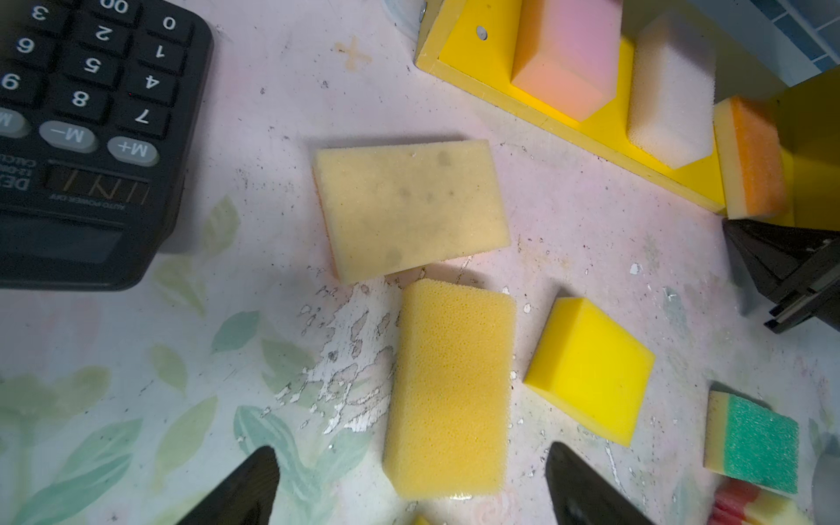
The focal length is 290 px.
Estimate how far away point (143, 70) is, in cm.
13.7
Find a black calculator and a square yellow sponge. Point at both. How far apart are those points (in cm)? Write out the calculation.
Black calculator: pixel (103, 64), depth: about 13.1 cm
Square yellow sponge: pixel (590, 369), depth: about 20.8 cm
Difference across the image: about 30.2 cm
Depth difference = 20.8 - 13.1 = 7.7 cm
Straight-line distance = sqrt(difference across the image^2 + depth difference^2) = sqrt(30.2^2 + 7.7^2) = 31.2 cm
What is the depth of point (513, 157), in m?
0.232
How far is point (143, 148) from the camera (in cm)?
13.0
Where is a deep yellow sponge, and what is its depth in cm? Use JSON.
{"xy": [450, 394], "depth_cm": 17.0}
